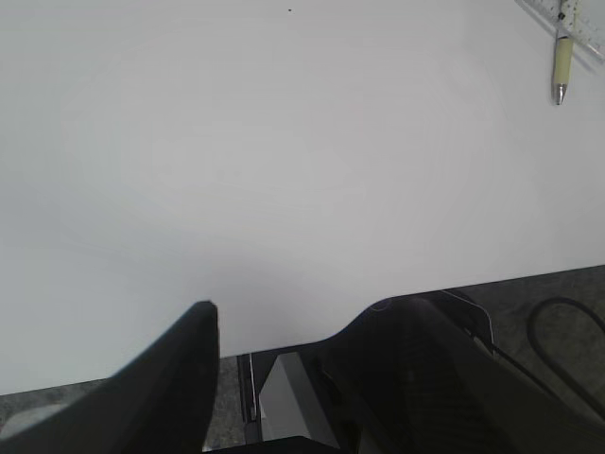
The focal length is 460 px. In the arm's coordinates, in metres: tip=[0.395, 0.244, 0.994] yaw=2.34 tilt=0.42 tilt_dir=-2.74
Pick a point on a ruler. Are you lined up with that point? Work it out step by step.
Ruler: pixel (580, 21)
Going straight down, the gripper lands at: (259, 260)
Error right in the image ≈ 0.260 m
Error up in the image ≈ 0.194 m
Image right, in the arm's axes = (cos(yaw), sin(yaw)) = (cos(2.34), sin(2.34)) = (-0.696, 0.718)
Image up, in the arm's axes = (-sin(yaw), cos(yaw)) = (-0.718, -0.696)
Move = error right · image right + error up · image up = 0.260 · (-0.696, 0.718) + 0.194 · (-0.718, -0.696) = (-0.320, 0.052) m
Target = tip + move = (0.395, 0.244) + (-0.320, 0.052) = (0.075, 0.296) m
Distance to move = √((-0.320)² + 0.052²) = 0.324 m
Lined up (within 0.02 m)? 0.324 ≥ 0.02, so no
